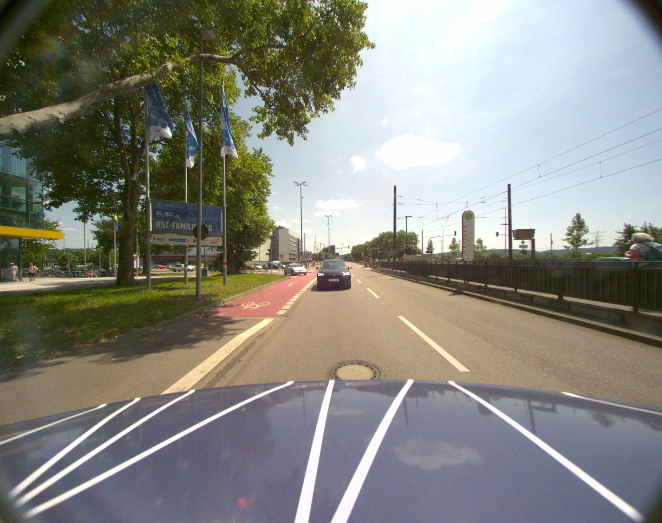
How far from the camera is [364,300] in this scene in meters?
9.57

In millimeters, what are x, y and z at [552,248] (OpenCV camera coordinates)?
(18472, -1350, 19523)

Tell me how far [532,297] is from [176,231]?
14156 millimetres

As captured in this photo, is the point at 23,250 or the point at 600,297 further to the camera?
the point at 23,250

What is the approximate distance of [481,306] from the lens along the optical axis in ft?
25.5

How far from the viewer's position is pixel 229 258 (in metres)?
29.1

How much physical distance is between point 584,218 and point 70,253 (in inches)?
5225

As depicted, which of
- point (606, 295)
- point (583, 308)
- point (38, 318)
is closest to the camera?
point (606, 295)

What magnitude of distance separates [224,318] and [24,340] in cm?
374

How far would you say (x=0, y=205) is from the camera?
29.3m

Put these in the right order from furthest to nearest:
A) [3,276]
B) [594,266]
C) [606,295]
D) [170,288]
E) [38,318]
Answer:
[3,276] → [594,266] → [170,288] → [38,318] → [606,295]

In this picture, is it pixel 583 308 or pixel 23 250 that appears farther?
pixel 23 250

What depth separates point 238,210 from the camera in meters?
20.2

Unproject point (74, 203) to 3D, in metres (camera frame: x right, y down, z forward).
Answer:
(-18.77, -4.43, 16.93)

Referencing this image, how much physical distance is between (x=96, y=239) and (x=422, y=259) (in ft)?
164

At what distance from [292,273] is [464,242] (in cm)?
1965

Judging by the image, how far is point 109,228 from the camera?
116 ft

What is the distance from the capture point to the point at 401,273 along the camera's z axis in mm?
19137

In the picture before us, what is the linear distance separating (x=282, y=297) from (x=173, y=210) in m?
6.66

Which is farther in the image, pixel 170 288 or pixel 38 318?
pixel 170 288

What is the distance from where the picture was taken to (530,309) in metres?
6.46

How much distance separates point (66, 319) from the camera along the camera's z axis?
5.99 meters

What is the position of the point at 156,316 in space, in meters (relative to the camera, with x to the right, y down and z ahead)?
(-4.96, 1.48, 6.57)
